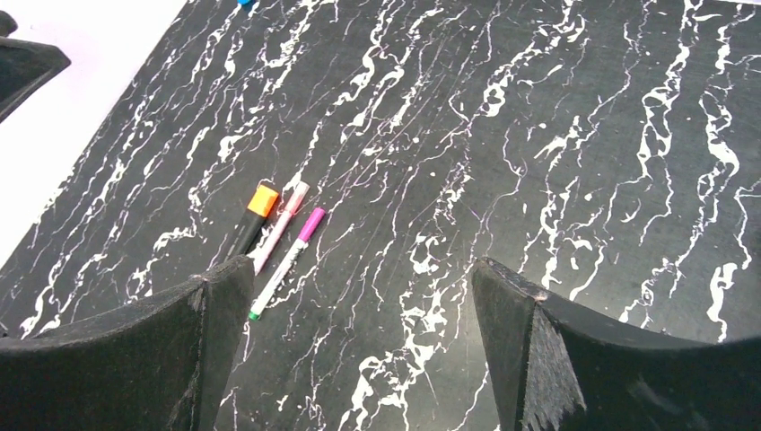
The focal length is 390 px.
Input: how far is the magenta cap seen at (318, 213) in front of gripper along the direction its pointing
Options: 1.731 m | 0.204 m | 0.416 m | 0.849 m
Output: 0.204 m
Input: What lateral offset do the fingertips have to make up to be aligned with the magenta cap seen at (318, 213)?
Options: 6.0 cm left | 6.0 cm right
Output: 6.0 cm left
